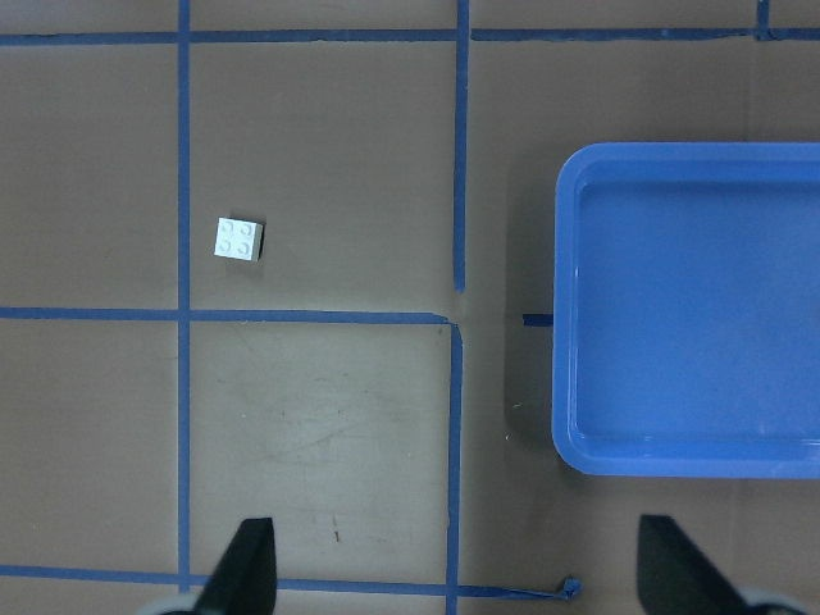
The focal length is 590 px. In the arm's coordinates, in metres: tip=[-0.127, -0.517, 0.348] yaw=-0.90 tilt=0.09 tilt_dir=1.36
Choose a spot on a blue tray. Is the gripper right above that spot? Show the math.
Blue tray: pixel (687, 364)
Where the gripper would land: (450, 359)
Gap right in the picture ~ 0.200 m
Gap up in the picture ~ -0.004 m
Picture right, in the arm's axes = (cos(yaw), sin(yaw)) = (cos(-0.90), sin(-0.90)) = (0.622, -0.783)
Picture up, in the arm's axes = (-sin(yaw), cos(yaw)) = (0.783, 0.622)
Move = gap right * picture right + gap up * picture up = 0.200 * (0.622, -0.783) + (-0.004) * (0.783, 0.622) = (0.121, -0.159) m
Goal = tip + move = (-0.127, -0.517) + (0.121, -0.159) = (-0.006, -0.676) m
Distance to move = sqrt(0.121**2 + (-0.159)**2) = 0.200 m
Lined up (within 0.02 m)? 0.200 >= 0.02, so no
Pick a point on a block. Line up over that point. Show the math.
Block: pixel (237, 236)
Where the gripper would land: (450, 359)
Gap right in the picture ~ -0.184 m
Gap up in the picture ~ 0.108 m
Picture right, in the arm's axes = (cos(yaw), sin(yaw)) = (cos(-0.90), sin(-0.90)) = (0.622, -0.783)
Picture up, in the arm's axes = (-sin(yaw), cos(yaw)) = (0.783, 0.622)
Move = gap right * picture right + gap up * picture up = -0.184 * (0.622, -0.783) + 0.108 * (0.783, 0.622) = (-0.030, 0.211) m
Goal = tip + move = (-0.127, -0.517) + (-0.030, 0.211) = (-0.157, -0.306) m
Distance to move = sqrt((-0.030)**2 + 0.211**2) = 0.213 m
Lined up already (within 0.02 m)? 0.213 >= 0.02, so no
